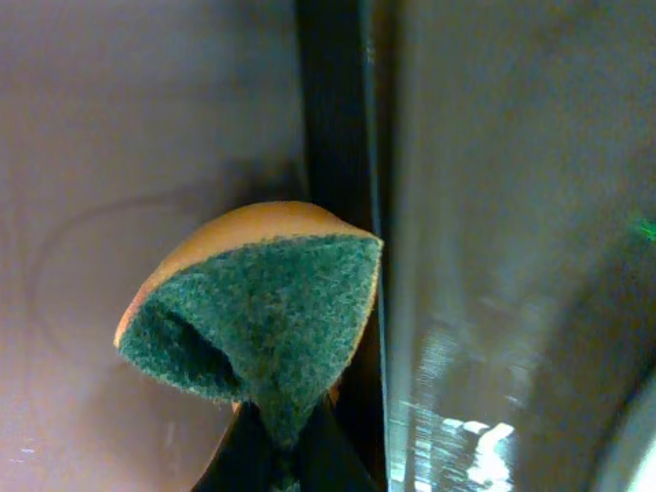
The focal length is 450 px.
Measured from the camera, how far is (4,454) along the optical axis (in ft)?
0.38

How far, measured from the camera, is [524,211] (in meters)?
0.13

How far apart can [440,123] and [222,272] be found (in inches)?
2.96

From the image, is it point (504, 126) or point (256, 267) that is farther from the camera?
point (504, 126)

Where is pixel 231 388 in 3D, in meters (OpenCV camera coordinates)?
(-0.020, 0.030, 0.092)

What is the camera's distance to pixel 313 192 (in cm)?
11.7

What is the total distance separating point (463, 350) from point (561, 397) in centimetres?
3.3

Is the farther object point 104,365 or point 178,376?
point 104,365

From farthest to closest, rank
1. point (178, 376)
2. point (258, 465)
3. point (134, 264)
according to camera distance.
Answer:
point (134, 264), point (178, 376), point (258, 465)

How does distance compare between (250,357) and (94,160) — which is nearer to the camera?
(250,357)

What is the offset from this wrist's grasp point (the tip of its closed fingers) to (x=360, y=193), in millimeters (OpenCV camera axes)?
(16, -47, 17)

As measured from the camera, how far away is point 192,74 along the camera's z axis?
112 mm

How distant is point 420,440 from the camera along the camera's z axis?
0.13 meters

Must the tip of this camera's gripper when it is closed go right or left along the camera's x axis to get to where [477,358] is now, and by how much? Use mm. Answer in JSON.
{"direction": "right", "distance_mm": 51}

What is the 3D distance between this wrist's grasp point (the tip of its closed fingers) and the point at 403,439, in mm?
51

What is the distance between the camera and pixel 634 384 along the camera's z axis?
0.444 ft

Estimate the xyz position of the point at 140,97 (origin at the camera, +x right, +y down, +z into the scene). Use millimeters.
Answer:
(-49, -38, 111)

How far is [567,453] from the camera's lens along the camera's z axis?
136 mm

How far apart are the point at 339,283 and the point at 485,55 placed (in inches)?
3.15

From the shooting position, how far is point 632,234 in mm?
130

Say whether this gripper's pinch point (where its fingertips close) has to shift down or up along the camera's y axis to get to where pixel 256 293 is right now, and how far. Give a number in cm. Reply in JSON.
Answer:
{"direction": "up", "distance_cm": 2.6}

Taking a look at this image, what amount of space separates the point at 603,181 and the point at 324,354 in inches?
3.84

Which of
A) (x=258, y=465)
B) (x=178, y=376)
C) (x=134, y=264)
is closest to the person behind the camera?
(x=258, y=465)

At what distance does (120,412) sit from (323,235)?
0.08 m

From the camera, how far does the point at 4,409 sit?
116 millimetres

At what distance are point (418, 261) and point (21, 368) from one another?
114 mm

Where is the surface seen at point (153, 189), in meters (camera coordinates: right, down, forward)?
(-0.046, -0.015, 0.114)
